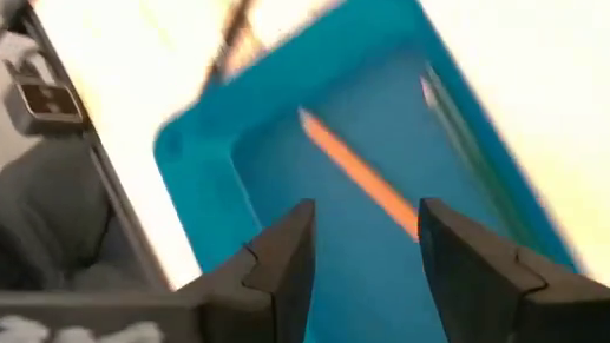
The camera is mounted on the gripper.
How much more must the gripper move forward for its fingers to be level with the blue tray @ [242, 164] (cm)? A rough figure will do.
About 18 cm.
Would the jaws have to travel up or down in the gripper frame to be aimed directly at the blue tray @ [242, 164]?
Down.
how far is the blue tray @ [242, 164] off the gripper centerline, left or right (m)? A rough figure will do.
0.08 m to the left.
